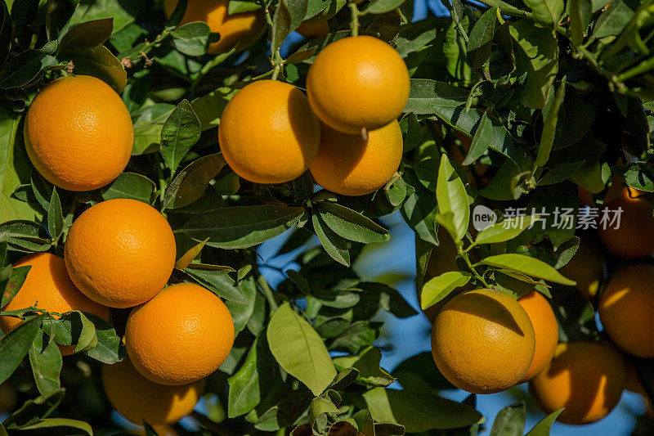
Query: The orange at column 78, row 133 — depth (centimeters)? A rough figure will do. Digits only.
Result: 58
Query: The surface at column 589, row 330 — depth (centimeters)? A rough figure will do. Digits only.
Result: 77
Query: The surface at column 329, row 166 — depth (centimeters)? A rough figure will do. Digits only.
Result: 57
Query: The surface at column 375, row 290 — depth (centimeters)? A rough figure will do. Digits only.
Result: 73
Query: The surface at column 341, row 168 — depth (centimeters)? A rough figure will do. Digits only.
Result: 56
